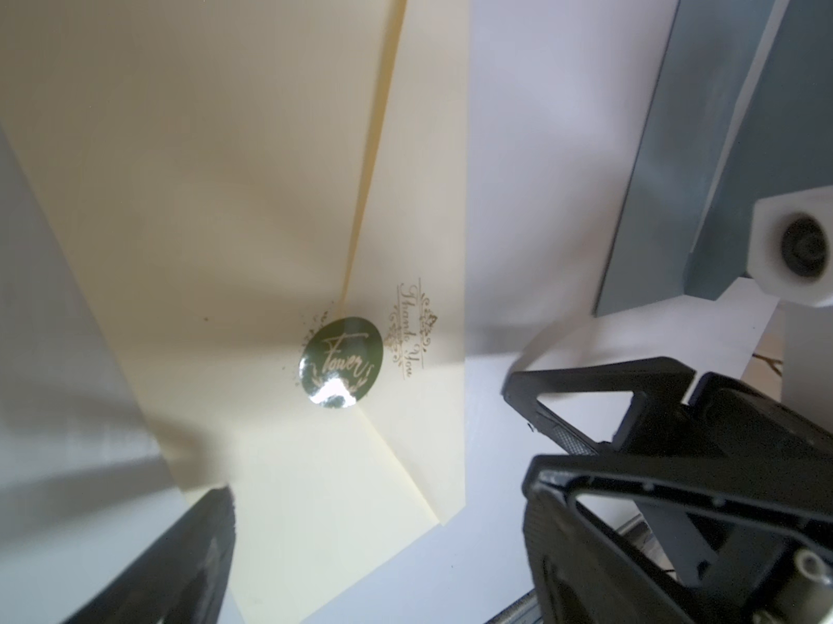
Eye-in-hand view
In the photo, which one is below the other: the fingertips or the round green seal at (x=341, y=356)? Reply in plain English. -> In the photo, the fingertips are below the round green seal at (x=341, y=356).
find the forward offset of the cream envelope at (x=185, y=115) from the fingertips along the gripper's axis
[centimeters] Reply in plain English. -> Projected onto the approach axis, the distance from the fingertips to the cream envelope at (x=185, y=115) comes to 2.3 cm.
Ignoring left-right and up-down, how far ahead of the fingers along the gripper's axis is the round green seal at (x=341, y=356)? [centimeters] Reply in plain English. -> Looking down the gripper's axis, the fingertips are behind the round green seal at (x=341, y=356) by 3.5 cm.
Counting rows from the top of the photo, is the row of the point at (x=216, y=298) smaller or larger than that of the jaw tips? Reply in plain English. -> The row number is smaller for the point at (x=216, y=298).
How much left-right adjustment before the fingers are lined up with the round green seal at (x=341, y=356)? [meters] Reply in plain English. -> The side offset from the fingertips to the round green seal at (x=341, y=356) works out to 0.013 m left.
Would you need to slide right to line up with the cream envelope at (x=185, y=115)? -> No
